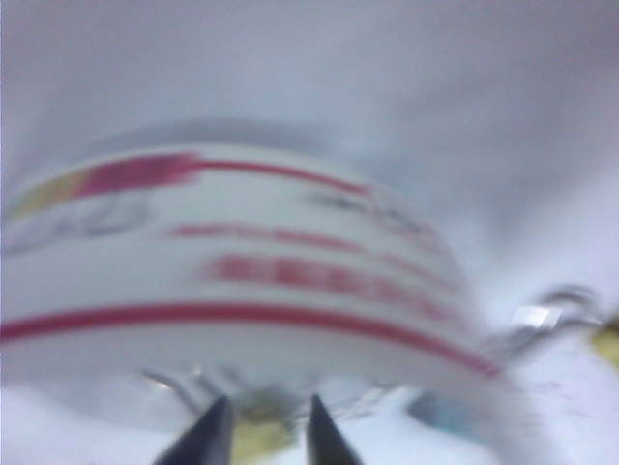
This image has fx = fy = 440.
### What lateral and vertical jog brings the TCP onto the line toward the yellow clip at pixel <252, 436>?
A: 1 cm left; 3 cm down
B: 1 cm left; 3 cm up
A

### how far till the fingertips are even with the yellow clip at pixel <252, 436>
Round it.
1 cm

